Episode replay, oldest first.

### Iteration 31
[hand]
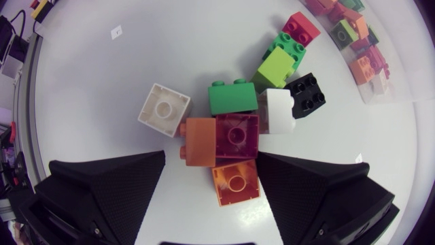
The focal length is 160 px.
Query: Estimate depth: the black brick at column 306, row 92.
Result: I'd estimate 0.116 m.
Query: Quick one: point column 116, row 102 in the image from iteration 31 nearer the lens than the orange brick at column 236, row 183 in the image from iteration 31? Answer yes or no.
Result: no
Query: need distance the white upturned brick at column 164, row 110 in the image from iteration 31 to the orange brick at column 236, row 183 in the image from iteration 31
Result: Around 0.078 m.

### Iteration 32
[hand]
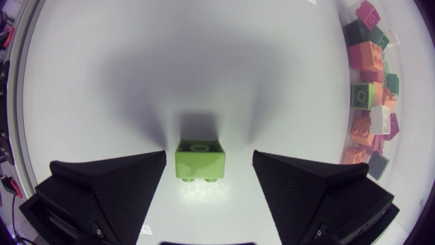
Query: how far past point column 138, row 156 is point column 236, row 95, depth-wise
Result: 0.047 m more distance.
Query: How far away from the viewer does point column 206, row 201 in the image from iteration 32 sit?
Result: That's 0.131 m.
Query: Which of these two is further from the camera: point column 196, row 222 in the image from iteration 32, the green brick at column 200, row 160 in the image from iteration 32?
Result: The more distant is point column 196, row 222 in the image from iteration 32.
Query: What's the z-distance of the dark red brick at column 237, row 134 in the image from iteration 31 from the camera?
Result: It's 0.108 m away.
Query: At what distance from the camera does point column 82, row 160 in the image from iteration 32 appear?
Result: I'd say 0.116 m.
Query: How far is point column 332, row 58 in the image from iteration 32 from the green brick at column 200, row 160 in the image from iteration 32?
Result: I get 0.177 m.
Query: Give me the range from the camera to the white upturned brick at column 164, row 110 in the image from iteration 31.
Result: Approximately 0.115 m.
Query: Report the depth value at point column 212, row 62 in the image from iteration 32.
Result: Approximately 0.119 m.
